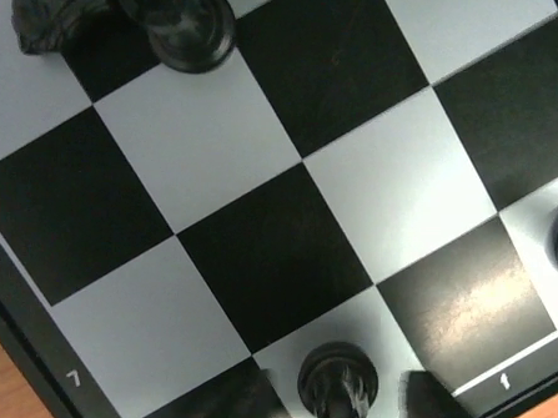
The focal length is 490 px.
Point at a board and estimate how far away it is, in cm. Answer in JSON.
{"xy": [358, 184], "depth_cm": 10.5}
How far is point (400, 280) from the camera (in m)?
0.11
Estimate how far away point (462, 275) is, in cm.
10.9
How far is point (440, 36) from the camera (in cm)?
10.1
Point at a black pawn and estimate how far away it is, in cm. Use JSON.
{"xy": [338, 383], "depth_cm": 9.9}
